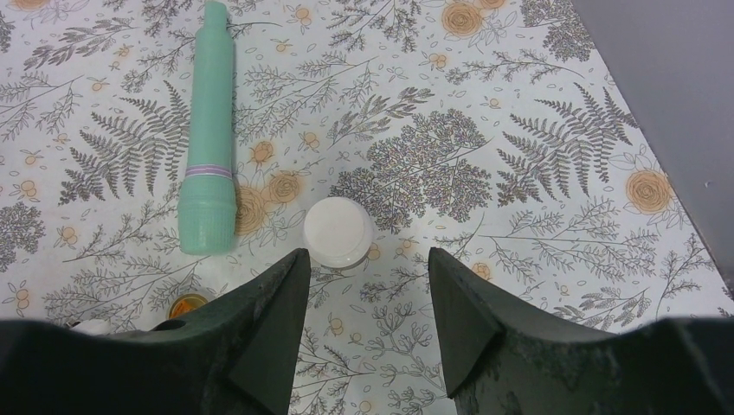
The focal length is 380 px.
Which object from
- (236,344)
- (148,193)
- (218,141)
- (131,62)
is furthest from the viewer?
(131,62)

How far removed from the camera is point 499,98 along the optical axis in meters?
0.352

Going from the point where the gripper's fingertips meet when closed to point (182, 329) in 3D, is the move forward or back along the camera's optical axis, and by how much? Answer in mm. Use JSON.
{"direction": "back", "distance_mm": 77}

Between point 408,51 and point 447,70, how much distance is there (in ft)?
0.138

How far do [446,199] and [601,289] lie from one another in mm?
154

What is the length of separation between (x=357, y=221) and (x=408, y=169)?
0.380 ft

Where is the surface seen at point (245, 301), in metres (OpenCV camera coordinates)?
(-0.031, 0.022, 0.092)

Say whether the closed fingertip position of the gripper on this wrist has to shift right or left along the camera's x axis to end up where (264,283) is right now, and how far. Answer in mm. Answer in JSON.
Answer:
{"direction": "left", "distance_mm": 29}

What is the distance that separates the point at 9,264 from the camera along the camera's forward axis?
1.048 ft

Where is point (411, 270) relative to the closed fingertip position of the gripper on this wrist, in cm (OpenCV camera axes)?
(3.6, 3.2, 17.3)

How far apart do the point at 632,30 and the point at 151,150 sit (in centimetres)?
47.5

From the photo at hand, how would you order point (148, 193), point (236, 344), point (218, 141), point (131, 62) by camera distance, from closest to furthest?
point (236, 344)
point (218, 141)
point (148, 193)
point (131, 62)

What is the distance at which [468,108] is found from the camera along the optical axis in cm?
35.0

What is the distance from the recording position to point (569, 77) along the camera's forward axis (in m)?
0.357

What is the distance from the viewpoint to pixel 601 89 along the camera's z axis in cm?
35.5

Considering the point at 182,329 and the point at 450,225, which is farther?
the point at 450,225

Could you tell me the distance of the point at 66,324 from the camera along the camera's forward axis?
1.018 feet

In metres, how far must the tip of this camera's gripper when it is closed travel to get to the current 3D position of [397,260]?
0.177

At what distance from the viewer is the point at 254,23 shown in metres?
0.365

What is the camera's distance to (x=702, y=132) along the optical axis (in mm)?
343

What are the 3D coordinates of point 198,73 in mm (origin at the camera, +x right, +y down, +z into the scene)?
(-151, -121, 326)

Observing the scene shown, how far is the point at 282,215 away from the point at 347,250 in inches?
4.47

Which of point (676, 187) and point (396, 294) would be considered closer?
point (396, 294)

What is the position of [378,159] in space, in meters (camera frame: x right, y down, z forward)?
(0.007, -0.047, 0.340)

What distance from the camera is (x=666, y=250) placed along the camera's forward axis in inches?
12.87

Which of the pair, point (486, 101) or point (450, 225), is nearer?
point (450, 225)

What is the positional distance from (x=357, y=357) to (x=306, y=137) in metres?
0.198
